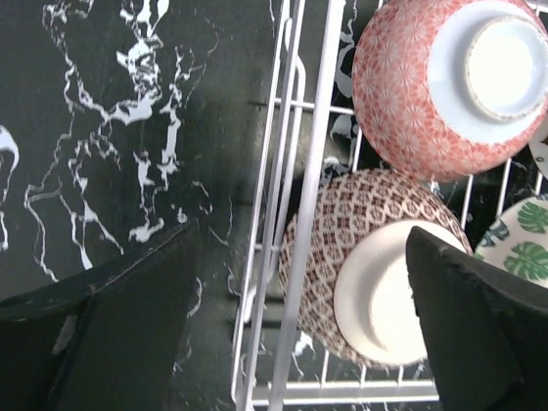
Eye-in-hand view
### Pushing the pink bowl seen at column 453, row 69 rightward: does that bring it nearer the image centre?
no

### Measuring sideways from the brown-patterned bowl seen at column 357, row 303, which edge of the frame, right or left, could a ruler reach in the shortest distance?
right

